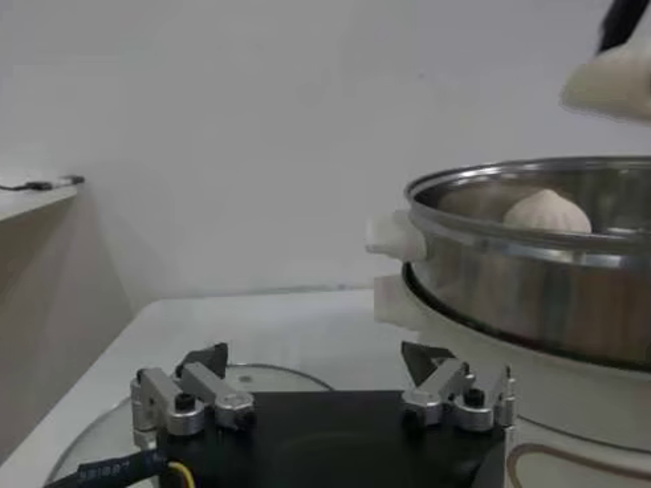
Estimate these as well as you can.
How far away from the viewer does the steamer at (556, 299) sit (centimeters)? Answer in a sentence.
The distance from the camera to the steamer at (556, 299) is 24.6 cm.
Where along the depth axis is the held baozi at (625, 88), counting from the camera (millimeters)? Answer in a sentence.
Seen from the camera, the held baozi at (625, 88) lies at a depth of 298 mm.
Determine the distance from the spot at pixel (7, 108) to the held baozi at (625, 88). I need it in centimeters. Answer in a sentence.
The direct distance between the spot at pixel (7, 108) and the held baozi at (625, 88) works out to 78.7 cm.
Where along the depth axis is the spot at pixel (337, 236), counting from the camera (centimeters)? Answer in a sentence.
Relative to the camera, the spot at pixel (337, 236) sits at a depth of 70.5 cm.
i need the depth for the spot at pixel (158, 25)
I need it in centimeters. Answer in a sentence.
From the lens, the spot at pixel (158, 25) is about 61.5 cm away.
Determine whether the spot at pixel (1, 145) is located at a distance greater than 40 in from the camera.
no
